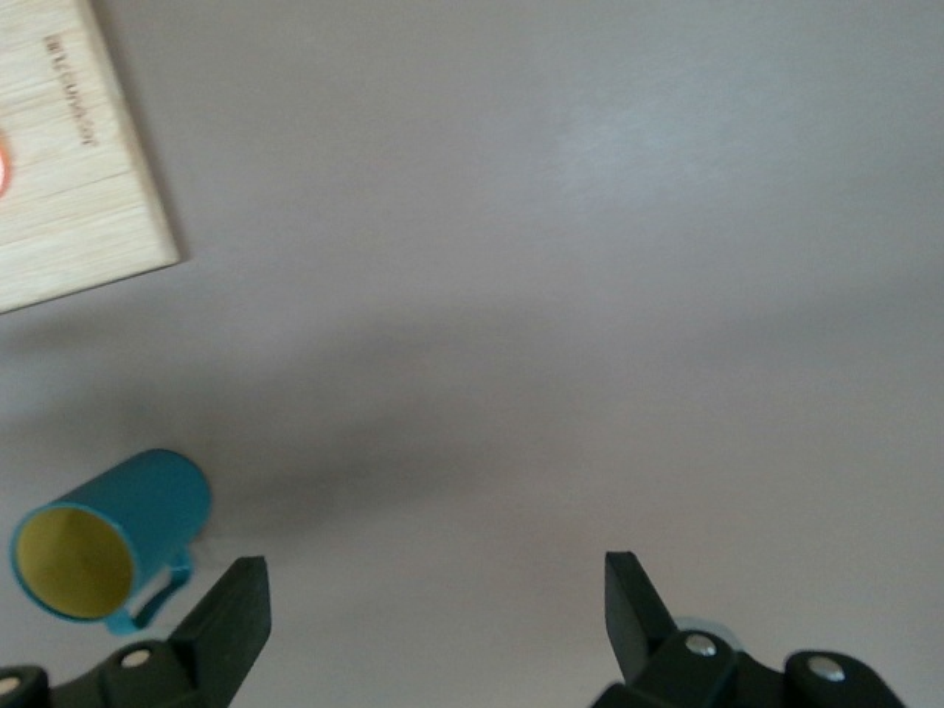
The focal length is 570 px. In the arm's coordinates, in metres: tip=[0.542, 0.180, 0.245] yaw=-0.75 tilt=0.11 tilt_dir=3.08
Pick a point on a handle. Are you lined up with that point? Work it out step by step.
Handle: pixel (129, 626)
Where the gripper would land: (485, 376)
Gap right in the image: about -0.260 m
Gap up in the image: about -0.176 m
Image right, in the arm's axes = (cos(yaw), sin(yaw)) = (cos(-0.75), sin(-0.75)) = (0.732, -0.682)
Image up, in the arm's axes = (-sin(yaw), cos(yaw)) = (0.682, 0.732)
Move = gap right * image right + gap up * image up = -0.260 * (0.732, -0.682) + (-0.176) * (0.682, 0.732) = (-0.310, 0.048) m
Goal = tip + move = (0.542, 0.180) + (-0.310, 0.048) = (0.232, 0.228) m
Length of the move = sqrt((-0.310)^2 + 0.048^2) = 0.314 m
Lined up (within 0.02 m)? 0.314 >= 0.02, so no
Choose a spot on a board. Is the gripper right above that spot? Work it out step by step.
Board: pixel (83, 221)
Where the gripper would land: (485, 376)
Gap right in the image: about -0.271 m
Gap up in the image: about 0.112 m
Image right, in the arm's axes = (cos(yaw), sin(yaw)) = (cos(-0.75), sin(-0.75)) = (0.732, -0.682)
Image up, in the arm's axes = (-sin(yaw), cos(yaw)) = (0.682, 0.732)
Move = gap right * image right + gap up * image up = -0.271 * (0.732, -0.682) + 0.112 * (0.682, 0.732) = (-0.122, 0.267) m
Goal = tip + move = (0.542, 0.180) + (-0.122, 0.267) = (0.420, 0.447) m
Length of the move = sqrt((-0.122)^2 + 0.267^2) = 0.294 m
Lined up (within 0.02 m)? 0.294 >= 0.02, so no
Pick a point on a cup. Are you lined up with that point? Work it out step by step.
Cup: pixel (86, 549)
Where the gripper would land: (485, 376)
Gap right in the image: about -0.276 m
Gap up in the image: about -0.111 m
Image right, in the arm's axes = (cos(yaw), sin(yaw)) = (cos(-0.75), sin(-0.75)) = (0.732, -0.682)
Image up, in the arm's axes = (-sin(yaw), cos(yaw)) = (0.682, 0.732)
Move = gap right * image right + gap up * image up = -0.276 * (0.732, -0.682) + (-0.111) * (0.682, 0.732) = (-0.278, 0.107) m
Goal = tip + move = (0.542, 0.180) + (-0.278, 0.107) = (0.264, 0.287) m
Length of the move = sqrt((-0.278)^2 + 0.107^2) = 0.298 m
Lined up (within 0.02 m)? 0.298 >= 0.02, so no
